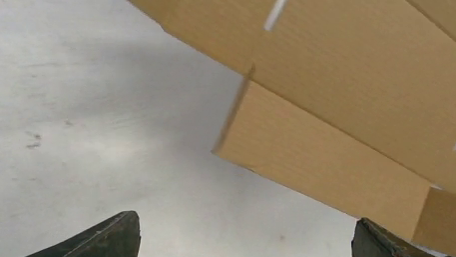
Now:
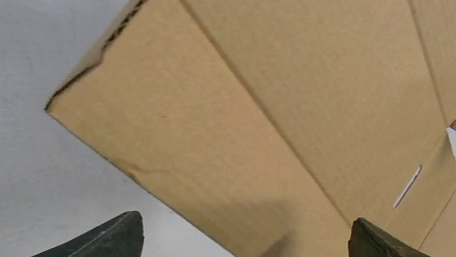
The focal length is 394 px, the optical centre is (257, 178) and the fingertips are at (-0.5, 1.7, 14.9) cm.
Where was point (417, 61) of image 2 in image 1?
[443, 46]
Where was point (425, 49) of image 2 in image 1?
[450, 34]
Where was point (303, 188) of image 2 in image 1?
[359, 154]
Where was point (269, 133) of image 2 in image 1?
[325, 129]
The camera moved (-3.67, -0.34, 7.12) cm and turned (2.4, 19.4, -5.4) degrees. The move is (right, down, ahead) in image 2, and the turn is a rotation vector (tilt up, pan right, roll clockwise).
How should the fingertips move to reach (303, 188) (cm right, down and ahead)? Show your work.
In image 1: (359, 154)
Lens distortion: small
Without the rotation = (359, 154) rotated by (-2.4, -19.4, 5.4) degrees = (224, 174)
Disparity in x = 224 − 303 = -79 px
Pixels from centre = 224 − 257 = -33 px
Depth = (focal length × move right − pixels from centre × move ahead) ÷ disparity = (394 × (-3.67) − (-33) × 7.12) ÷ (-79) = (-1445.98 − (-234.96)) ÷ (-79) = -1211.02 ÷ (-79) = 15.3 cm
Right of the camera = (x − centre x) × depth ÷ focal length = (303 − 257) × 15.3 ÷ 394 = 1.8 cm
Down from the camera = (y − centre y) × depth ÷ focal length = (188 − 178) × 15.3 ÷ 394 = 0.4 cm
From the fingertips = (right, down, depth) − fingertips = (1.8, 0.4, 15.3) − (-0.5, 1.7, 14.9) = (2.3, -1.3, 0.4) cm
Would closing now pinch that exact spot? maybe
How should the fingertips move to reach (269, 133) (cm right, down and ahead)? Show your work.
In image 1: (325, 129)
Lens distortion: small
Without the rotation = (325, 129) rotated by (-2.4, -19.4, 5.4) degrees = (194, 146)
Disparity in x = 194 − 269 = -75 px
Pixels from centre = 194 − 257 = -63 px
Depth = (focal length × move right − pixels from centre × move ahead) ÷ disparity = (394 × (-3.67) − (-63) × 7.12) ÷ (-75) = (-1445.98 − (-448.56)) ÷ (-75) = -997.42 ÷ (-75) = 13.3 cm
Right of the camera = (x − centre x) × depth ÷ focal length = (269 − 257) × 13.3 ÷ 394 = 0.4 cm
Down from the camera = (y − centre y) × depth ÷ focal length = (133 − 178) × 13.3 ÷ 394 = -1.5 cm
From the fingertips = (right, down, depth) − fingertips = (0.4, -1.5, 13.3) − (-0.5, 1.7, 14.9) = (0.9, -3.2, -1.6) cm
Would closing now pinch that exact spot? no
